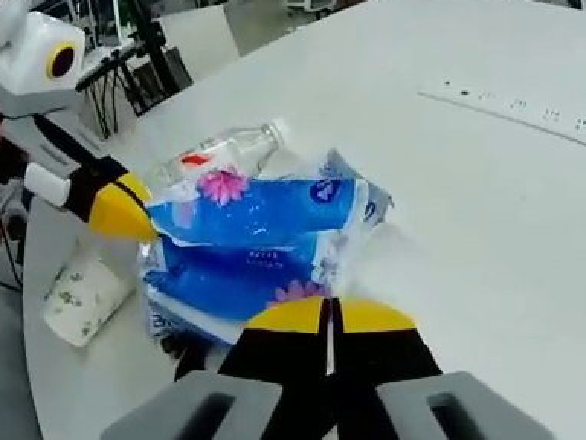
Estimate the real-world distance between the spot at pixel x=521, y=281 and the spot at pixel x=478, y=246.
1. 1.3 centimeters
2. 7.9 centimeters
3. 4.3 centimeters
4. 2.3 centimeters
3.

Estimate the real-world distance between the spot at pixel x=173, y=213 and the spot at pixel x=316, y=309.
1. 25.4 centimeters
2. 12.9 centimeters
2.

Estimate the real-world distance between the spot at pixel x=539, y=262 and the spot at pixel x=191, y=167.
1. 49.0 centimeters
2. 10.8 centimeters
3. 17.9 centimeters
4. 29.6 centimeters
4.

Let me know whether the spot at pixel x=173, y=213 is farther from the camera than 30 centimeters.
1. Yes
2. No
2.

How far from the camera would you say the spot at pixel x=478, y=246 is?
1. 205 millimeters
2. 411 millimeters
1.

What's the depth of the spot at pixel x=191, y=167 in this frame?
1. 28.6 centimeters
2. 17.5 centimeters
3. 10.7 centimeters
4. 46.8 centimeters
1.

